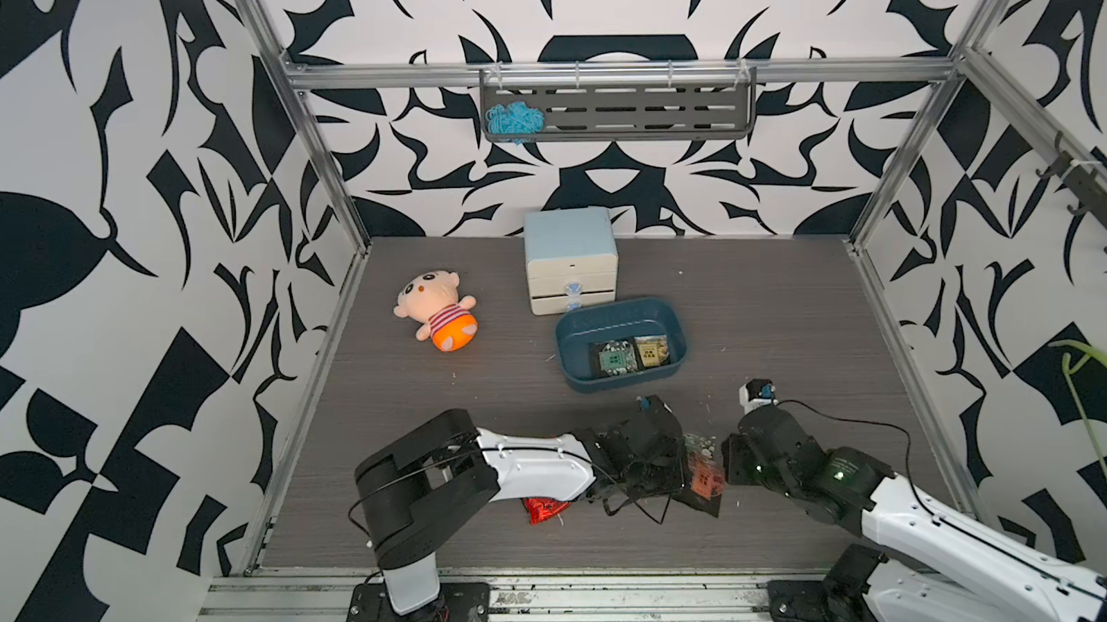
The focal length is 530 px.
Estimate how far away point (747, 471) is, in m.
0.728
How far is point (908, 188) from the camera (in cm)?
109.2
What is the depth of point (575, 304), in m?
1.058
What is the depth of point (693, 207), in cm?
120.5
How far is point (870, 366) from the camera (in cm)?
103.1
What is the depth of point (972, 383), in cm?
91.7
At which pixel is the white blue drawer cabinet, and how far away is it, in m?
(572, 254), 0.986 m
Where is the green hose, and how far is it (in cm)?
(1062, 347), 73.5 cm
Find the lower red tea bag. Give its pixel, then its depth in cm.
(538, 509), 82.6 cm
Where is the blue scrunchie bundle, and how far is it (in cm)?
(519, 116), 92.5 cm
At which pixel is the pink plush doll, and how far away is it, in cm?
(433, 299), 102.0 cm
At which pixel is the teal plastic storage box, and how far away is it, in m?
(631, 339), 1.042 m
